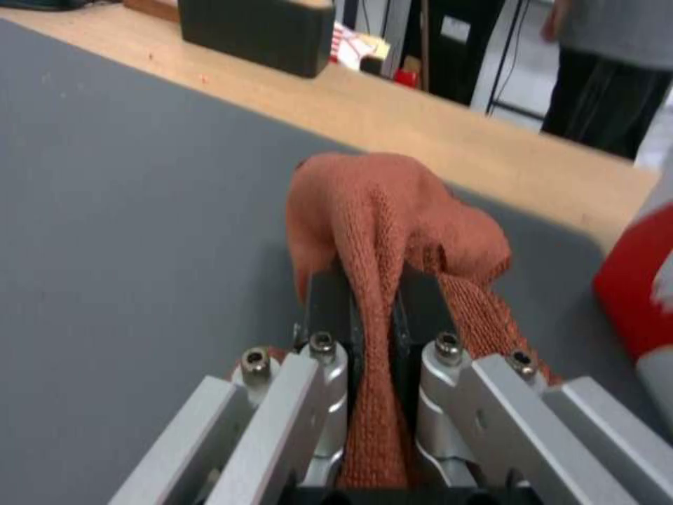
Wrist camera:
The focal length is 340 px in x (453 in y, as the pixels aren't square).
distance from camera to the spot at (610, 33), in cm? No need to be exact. The camera is 84 cm from the spot at (610, 33).
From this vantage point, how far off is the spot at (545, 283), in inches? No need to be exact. Its depth is about 12 in.
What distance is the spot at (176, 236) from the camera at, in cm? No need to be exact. About 26 cm.
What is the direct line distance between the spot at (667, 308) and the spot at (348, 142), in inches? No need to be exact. approx 12 in
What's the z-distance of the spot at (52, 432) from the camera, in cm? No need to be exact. Close to 16 cm.
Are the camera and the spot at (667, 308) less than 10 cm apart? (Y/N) N
